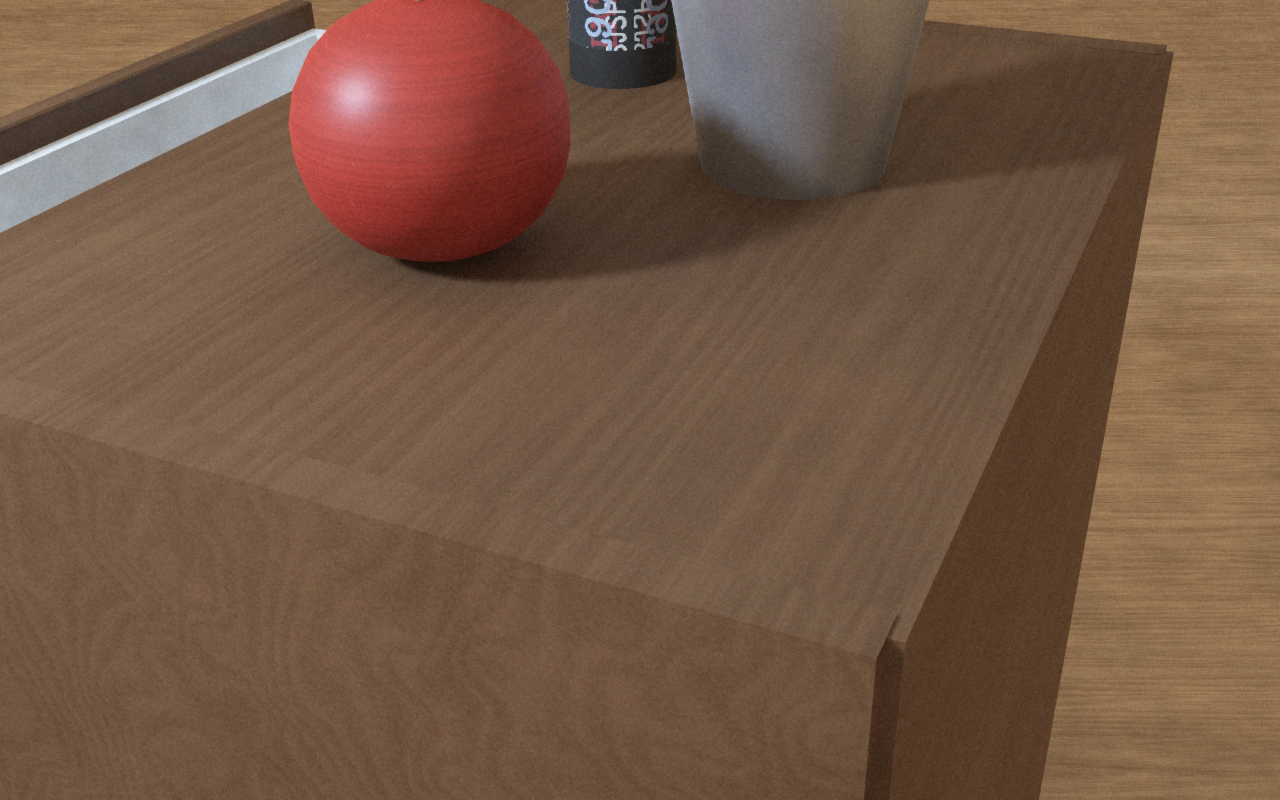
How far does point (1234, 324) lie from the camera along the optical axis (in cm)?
137.8

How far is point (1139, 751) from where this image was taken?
888 mm

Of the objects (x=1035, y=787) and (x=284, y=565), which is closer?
(x=284, y=565)

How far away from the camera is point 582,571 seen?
10.96 inches

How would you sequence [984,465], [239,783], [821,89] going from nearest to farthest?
[984,465] → [239,783] → [821,89]

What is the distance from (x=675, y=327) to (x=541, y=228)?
77 mm

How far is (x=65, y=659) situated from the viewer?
0.377 meters

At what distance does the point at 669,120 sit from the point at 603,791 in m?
0.274

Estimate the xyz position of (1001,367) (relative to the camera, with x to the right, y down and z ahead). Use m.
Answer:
(0.090, -0.008, 0.347)

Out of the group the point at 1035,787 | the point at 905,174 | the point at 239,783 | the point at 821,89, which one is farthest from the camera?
the point at 1035,787

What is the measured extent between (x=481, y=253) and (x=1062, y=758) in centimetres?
63.8

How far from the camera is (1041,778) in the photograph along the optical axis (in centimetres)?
76.4

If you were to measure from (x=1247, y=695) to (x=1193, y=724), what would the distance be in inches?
2.05

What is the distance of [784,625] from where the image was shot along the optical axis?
0.263 metres

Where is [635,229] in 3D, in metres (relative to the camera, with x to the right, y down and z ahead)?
(-0.001, -0.052, 0.423)

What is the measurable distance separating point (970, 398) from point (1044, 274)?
0.075 meters

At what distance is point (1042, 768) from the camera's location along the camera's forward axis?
0.753 m

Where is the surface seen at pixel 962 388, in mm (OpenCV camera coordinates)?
(78, -3, 338)

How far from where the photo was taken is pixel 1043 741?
0.711 m

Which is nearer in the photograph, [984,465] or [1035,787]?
[984,465]

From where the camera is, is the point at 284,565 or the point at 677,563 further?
the point at 284,565

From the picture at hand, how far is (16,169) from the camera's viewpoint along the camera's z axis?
0.560 metres

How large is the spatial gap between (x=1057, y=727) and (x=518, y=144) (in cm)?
67.9
